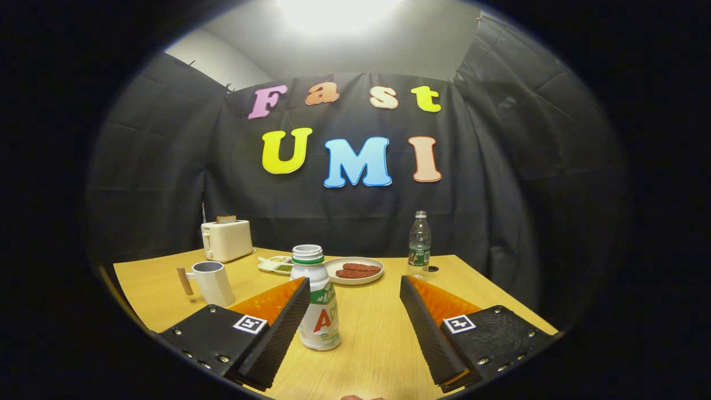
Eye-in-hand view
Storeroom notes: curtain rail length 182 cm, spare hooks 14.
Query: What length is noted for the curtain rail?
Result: 182 cm
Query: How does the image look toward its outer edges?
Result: The edges fade to black around a rounded, fisheye-style view.
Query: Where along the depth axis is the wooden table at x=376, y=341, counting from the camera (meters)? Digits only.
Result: 0.203
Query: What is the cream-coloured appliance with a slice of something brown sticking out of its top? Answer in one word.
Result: Toaster
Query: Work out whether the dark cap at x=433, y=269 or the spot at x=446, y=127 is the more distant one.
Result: spot at x=446, y=127
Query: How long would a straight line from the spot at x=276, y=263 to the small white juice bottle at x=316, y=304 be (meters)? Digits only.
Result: 0.459
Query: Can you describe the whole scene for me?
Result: A two-jawed gripper reaches over a wooden table holding breakfast-style items, including a mug, a plate of food and a couple of bottles. Behind it hangs a dark cloth backdrop decorated with colourful letters.
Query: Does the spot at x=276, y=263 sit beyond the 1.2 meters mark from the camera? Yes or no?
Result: No.
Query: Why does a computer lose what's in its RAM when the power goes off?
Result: Ordinary RAM is volatile, so it needs constant power to hold its data.
